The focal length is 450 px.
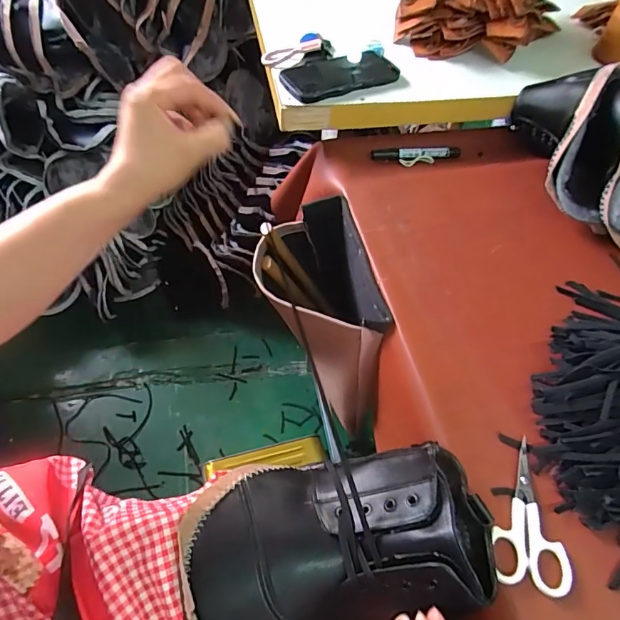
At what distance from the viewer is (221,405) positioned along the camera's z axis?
3.753ft

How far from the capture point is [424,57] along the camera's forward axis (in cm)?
72.5

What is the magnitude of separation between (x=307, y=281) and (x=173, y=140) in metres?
0.365

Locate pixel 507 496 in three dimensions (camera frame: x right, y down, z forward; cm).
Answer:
(16.4, 15.5, 37.3)

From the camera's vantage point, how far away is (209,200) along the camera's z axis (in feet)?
4.009

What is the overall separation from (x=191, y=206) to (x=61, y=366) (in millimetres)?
591

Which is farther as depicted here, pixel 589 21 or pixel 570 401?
pixel 589 21

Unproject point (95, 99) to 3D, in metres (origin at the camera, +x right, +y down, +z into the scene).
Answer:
(-0.504, -0.496, 1.057)

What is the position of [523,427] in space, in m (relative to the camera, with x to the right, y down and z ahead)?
(0.196, 0.107, 0.412)

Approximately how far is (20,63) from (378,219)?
2.886ft

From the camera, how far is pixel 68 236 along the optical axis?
14.09 inches

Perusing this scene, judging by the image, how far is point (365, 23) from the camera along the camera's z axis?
1108 mm

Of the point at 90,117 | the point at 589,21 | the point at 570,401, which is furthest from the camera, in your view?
the point at 90,117

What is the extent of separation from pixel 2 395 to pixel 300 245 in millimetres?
1069

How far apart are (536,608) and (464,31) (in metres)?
0.752

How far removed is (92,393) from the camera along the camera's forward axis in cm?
114.6

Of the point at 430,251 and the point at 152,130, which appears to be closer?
the point at 152,130

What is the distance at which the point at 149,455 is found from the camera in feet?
3.464

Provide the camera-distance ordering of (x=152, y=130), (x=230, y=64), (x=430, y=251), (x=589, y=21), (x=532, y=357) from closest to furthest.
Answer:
(x=152, y=130) → (x=532, y=357) → (x=430, y=251) → (x=589, y=21) → (x=230, y=64)

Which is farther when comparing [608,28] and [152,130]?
[608,28]

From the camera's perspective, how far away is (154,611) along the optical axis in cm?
35.9

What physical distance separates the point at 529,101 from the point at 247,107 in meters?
0.730

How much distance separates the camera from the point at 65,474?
0.452 meters
